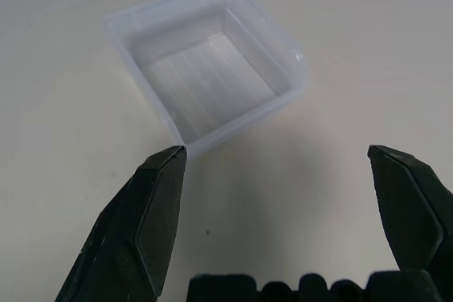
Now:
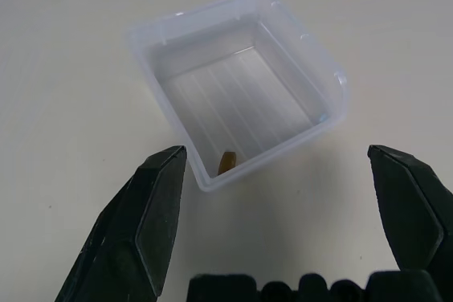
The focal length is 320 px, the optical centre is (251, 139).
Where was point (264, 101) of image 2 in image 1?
[233, 79]
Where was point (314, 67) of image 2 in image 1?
[277, 47]
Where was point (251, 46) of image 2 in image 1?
[220, 31]
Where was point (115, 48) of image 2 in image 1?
[96, 41]
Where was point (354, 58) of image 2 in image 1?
[313, 37]
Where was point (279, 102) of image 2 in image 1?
[246, 79]
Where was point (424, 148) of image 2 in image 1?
[375, 111]
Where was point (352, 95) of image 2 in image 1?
[311, 70]
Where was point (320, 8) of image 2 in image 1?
out of view
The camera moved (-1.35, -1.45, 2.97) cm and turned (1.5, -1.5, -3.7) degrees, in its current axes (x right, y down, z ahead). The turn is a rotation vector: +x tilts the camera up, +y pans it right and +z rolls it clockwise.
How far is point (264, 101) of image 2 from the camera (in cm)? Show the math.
Match in image 1: (233, 79)
Lens distortion: small
Without the rotation = (233, 79) rotated by (-1.5, 1.5, 3.7) degrees = (245, 87)
Parallax in x = 245 - 264 = -19 px
Pixels from centre = 245 - 251 = -6 px
Depth = (focal length * move right - pixels from centre * move ahead) / parallax = (320 * (-1.35) - (-6) * 2.97) / (-19) = (-432 - (-17.82)) / (-19) = -414.18 / (-19) = 21.8 cm
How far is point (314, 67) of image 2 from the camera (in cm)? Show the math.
Match in image 1: (277, 47)
Lens distortion: small
Without the rotation = (277, 47) rotated by (-1.5, 1.5, 3.7) degrees = (291, 58)
Parallax in x = 291 - 314 = -23 px
Pixels from centre = 291 - 251 = 40 px
Depth = (focal length * move right - pixels from centre * move ahead) / parallax = (320 * (-1.35) - 40 * 2.97) / (-23) = (-432 - 118.8) / (-23) = -550.8 / (-23) = 23.9 cm
